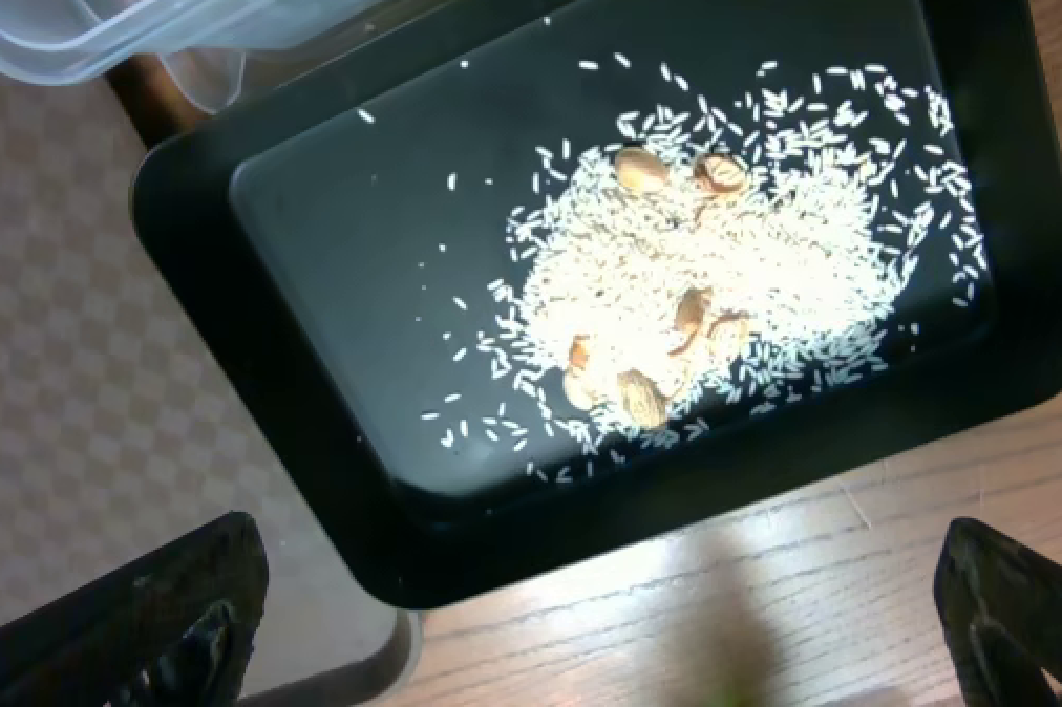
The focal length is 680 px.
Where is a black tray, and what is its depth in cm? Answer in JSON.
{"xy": [296, 206], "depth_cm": 24.9}
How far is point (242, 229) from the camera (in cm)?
25.1
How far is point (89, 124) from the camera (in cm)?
24.2
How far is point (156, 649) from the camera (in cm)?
7.4
